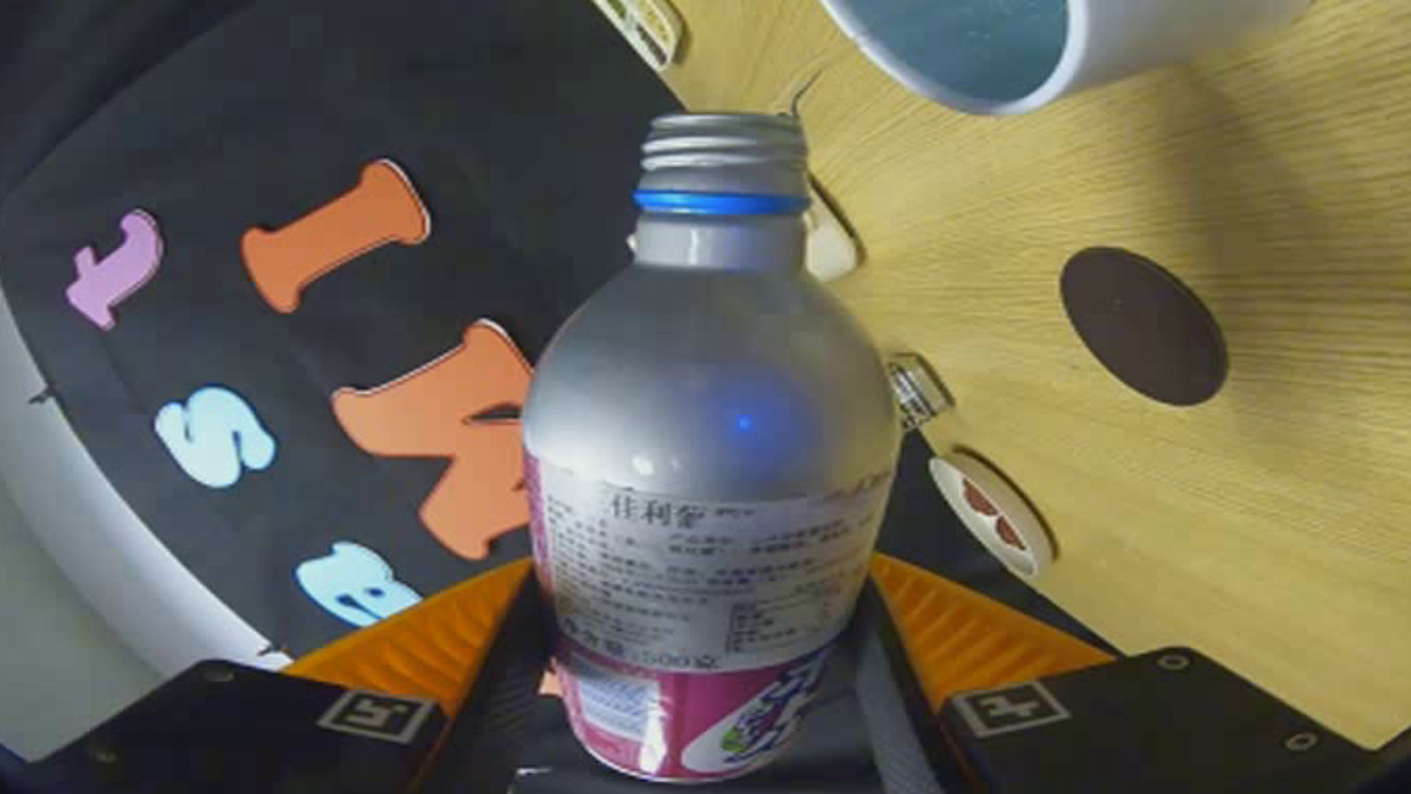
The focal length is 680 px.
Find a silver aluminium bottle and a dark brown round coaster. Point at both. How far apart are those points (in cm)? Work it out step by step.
Silver aluminium bottle: at (707, 424), depth ~ 9.3 cm
Dark brown round coaster: at (1145, 326), depth ~ 28.2 cm
Offset in the image plane ~ 23.1 cm
Depth offset = 28.2 - 9.3 = 18.9 cm
Straight-line distance = sqrt(offset in the image plane**2 + depth offset**2) = sqrt(23.1**2 + 18.9**2) = 29.8 cm
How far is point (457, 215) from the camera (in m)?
0.808
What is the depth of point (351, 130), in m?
0.756
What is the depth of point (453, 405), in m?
0.881
